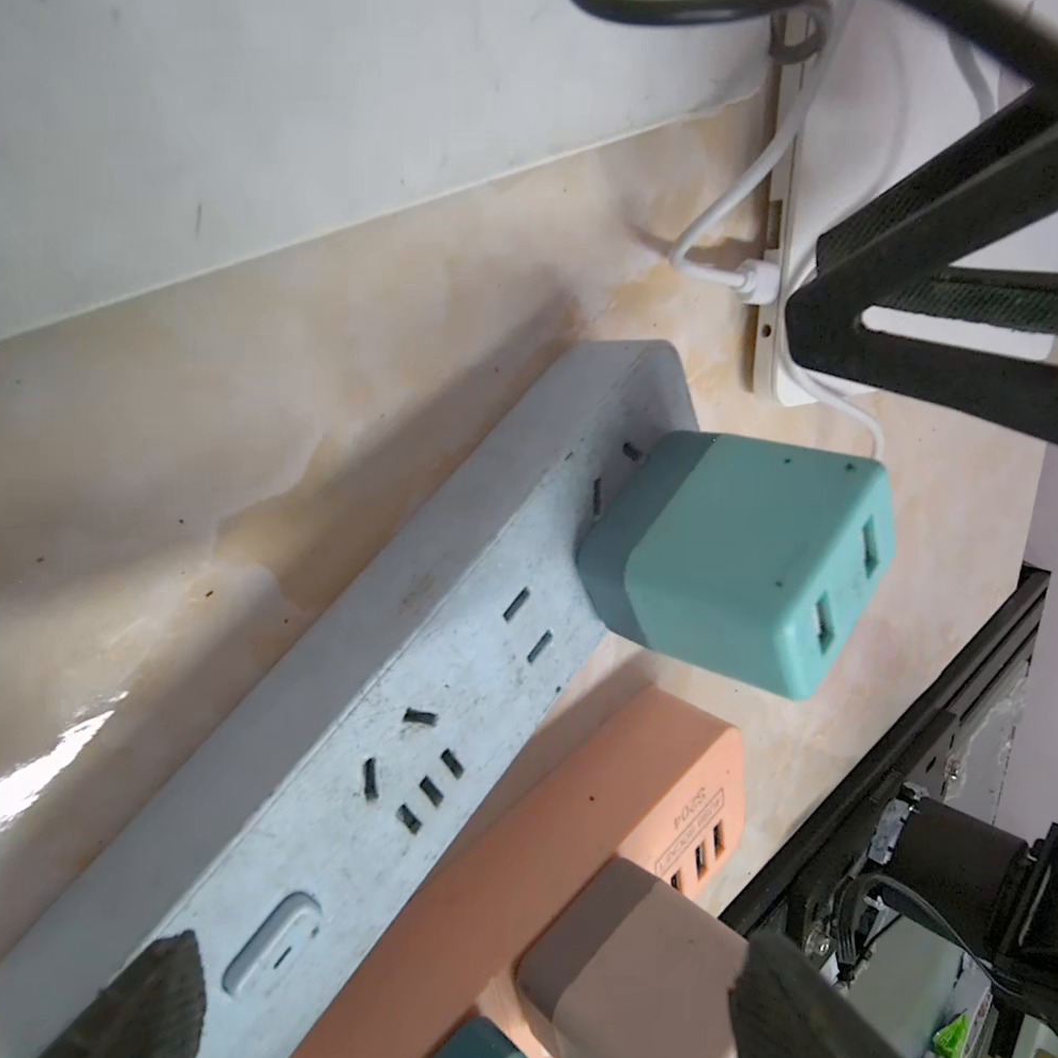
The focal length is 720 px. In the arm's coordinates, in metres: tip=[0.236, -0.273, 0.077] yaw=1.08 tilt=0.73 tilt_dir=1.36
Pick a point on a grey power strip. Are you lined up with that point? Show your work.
Grey power strip: at (369, 725)
Going straight down, the gripper lands at: (315, 845)
Offset right in the image ≈ 0.011 m
Offset up in the image ≈ 0.017 m
Image right, in the arm's axes = (cos(yaw), sin(yaw)) = (cos(1.08), sin(1.08)) = (0.471, 0.882)
Image up, in the arm's axes = (-sin(yaw), cos(yaw)) = (-0.882, 0.471)
Move = offset right × image right + offset up × image up = 0.011 × (0.471, 0.882) + 0.017 × (-0.882, 0.471) = (-0.010, 0.018) m
Target = tip + move = (0.236, -0.273) + (-0.010, 0.018) = (0.226, -0.255) m
Distance to move = √((-0.010)² + 0.018²) = 0.021 m
Lined up (within 0.02 m)? 0.021 ≥ 0.02, so no
